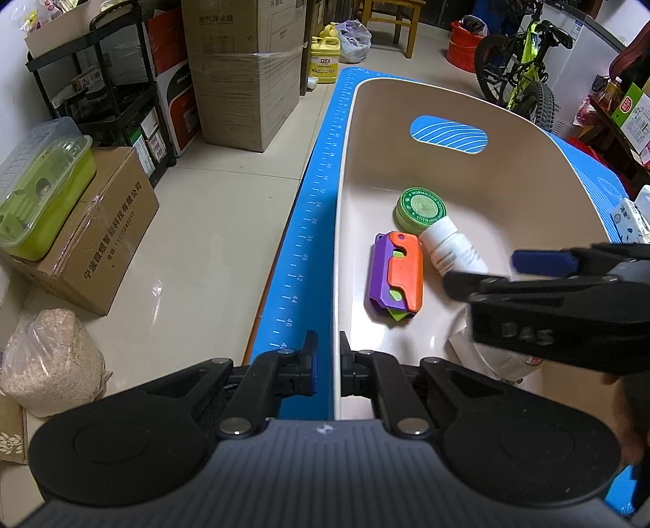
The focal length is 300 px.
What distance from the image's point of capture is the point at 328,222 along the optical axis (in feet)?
0.907

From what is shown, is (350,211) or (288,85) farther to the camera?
(288,85)

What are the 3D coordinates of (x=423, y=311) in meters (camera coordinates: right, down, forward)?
(0.081, 0.037, 0.235)

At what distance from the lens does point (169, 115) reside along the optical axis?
0.781 metres

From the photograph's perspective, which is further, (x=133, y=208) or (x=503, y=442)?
(x=133, y=208)

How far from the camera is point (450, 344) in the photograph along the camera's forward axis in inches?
8.66

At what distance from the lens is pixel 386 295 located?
219 millimetres

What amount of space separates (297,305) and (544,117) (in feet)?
2.329

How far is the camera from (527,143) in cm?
22.6

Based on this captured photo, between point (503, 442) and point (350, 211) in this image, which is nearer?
point (503, 442)

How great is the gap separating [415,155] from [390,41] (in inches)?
83.79

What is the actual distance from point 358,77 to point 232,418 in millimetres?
517

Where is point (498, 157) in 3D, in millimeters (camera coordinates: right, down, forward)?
(175, -110, 255)

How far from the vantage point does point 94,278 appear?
569mm

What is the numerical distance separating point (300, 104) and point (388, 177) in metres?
1.046

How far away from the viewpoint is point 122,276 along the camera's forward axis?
684 millimetres

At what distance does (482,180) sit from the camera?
11.00 inches
